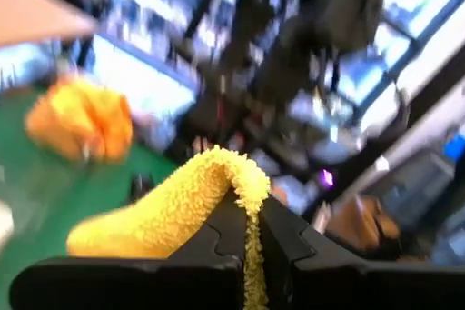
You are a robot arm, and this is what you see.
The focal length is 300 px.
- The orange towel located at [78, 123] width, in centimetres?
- about 18.2 cm
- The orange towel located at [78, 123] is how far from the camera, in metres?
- about 0.478 m
